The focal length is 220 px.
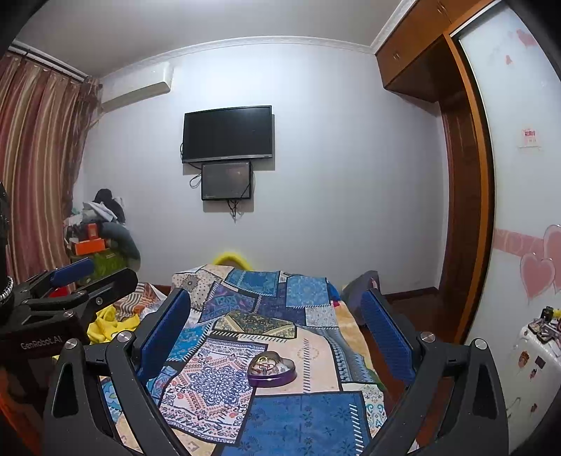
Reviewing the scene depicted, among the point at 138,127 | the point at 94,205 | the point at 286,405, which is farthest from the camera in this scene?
the point at 138,127

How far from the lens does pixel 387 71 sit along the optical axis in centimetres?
134.3

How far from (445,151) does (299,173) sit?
1535 mm

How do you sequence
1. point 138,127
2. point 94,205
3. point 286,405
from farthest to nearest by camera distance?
1. point 138,127
2. point 94,205
3. point 286,405

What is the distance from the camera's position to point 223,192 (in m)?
1.582

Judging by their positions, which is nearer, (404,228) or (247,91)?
(247,91)

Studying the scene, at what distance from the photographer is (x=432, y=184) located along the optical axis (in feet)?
5.341

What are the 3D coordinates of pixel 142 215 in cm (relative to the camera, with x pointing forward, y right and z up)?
(168.3, -116.3, 14.8)

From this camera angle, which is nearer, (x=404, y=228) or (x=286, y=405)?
(x=286, y=405)

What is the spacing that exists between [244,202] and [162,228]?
76.3 cm

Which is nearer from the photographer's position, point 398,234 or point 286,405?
point 286,405

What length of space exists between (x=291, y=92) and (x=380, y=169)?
3.243ft

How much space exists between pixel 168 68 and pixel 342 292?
2.541 m

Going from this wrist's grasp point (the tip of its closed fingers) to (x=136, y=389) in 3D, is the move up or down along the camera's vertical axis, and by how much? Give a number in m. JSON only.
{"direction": "down", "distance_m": 0.019}

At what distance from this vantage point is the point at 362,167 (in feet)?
5.310

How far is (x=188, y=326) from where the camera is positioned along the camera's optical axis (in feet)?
2.197

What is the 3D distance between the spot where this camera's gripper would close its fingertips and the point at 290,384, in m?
0.348

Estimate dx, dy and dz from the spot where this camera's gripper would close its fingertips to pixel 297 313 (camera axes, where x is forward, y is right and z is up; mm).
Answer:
(714, 98, -295)

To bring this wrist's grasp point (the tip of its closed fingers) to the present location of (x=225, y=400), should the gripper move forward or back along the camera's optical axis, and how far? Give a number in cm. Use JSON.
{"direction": "forward", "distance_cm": 18.7}

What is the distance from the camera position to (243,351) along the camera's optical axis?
0.486 metres

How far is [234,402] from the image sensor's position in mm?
311

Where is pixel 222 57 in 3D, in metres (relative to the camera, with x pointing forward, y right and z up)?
(1.471, -0.471, 1.612)

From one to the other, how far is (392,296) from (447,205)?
106.0 centimetres

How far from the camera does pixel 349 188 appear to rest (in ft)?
5.394

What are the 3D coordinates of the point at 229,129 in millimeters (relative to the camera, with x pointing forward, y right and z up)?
(1518, -340, 787)

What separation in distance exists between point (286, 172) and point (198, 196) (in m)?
0.726

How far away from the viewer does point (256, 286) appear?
1034mm
